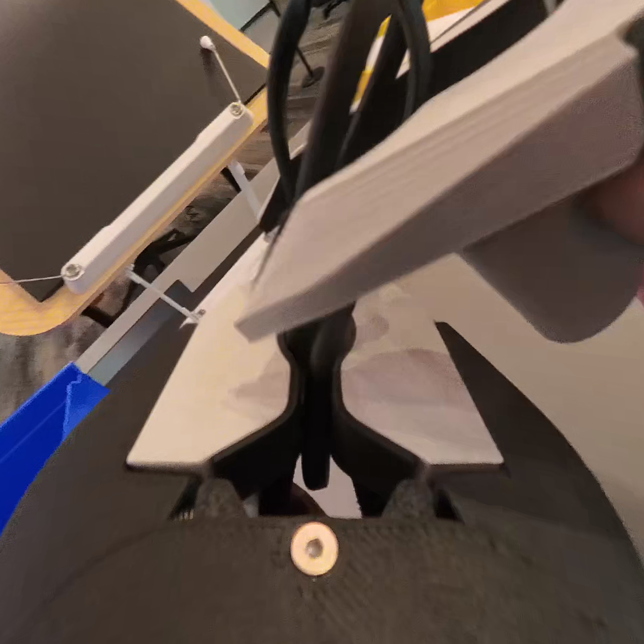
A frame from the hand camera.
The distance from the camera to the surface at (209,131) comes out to 303 millimeters.
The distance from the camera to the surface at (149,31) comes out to 327 millimeters.
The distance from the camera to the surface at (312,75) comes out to 2893 millimeters.
